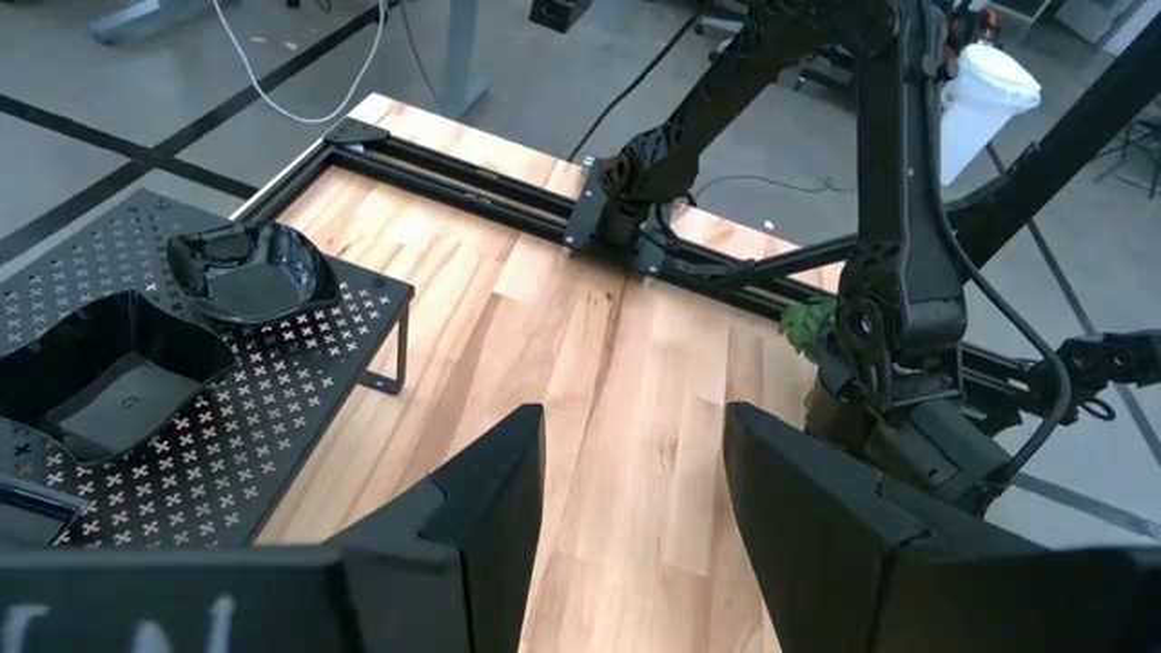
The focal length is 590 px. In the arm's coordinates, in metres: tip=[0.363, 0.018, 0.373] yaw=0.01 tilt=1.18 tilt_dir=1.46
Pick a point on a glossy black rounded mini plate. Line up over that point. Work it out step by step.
Glossy black rounded mini plate: pixel (251, 271)
Spot straight below the gripper: below the picture
Offset right in the picture ≈ -0.186 m
Offset up in the picture ≈ 0.244 m
Picture right, in the arm's axes = (cos(yaw), sin(yaw)) = (cos(0.01), sin(0.01)) = (1.000, 0.010)
Picture up, in the arm's axes = (-sin(yaw), cos(yaw)) = (-0.010, 1.000)
Move = offset right * picture right + offset up * picture up = -0.186 * (1.000, 0.010) + 0.244 * (-0.010, 1.000) = (-0.188, 0.242) m
New position = tip + move = (0.363, 0.018) + (-0.188, 0.242) = (0.175, 0.260) m
Length of the move = sqrt((-0.188)^2 + 0.242^2) = 0.306 m
Lined up already (within 0.02 m)? 0.306 >= 0.02, so no
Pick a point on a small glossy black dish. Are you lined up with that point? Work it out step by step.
Small glossy black dish: pixel (98, 381)
Spot straight below the gripper: below the picture
Offset right in the picture ≈ -0.232 m
Offset up in the picture ≈ 0.152 m
Picture right, in the arm's axes = (cos(yaw), sin(yaw)) = (cos(0.01), sin(0.01)) = (1.000, 0.010)
Picture up, in the arm's axes = (-sin(yaw), cos(yaw)) = (-0.010, 1.000)
Move = offset right * picture right + offset up * picture up = -0.232 * (1.000, 0.010) + 0.152 * (-0.010, 1.000) = (-0.234, 0.150) m
New position = tip + move = (0.363, 0.018) + (-0.234, 0.150) = (0.129, 0.168) m
Length of the move = sqrt((-0.234)^2 + 0.150^2) = 0.278 m
Lined up (within 0.02 m)? 0.278 >= 0.02, so no
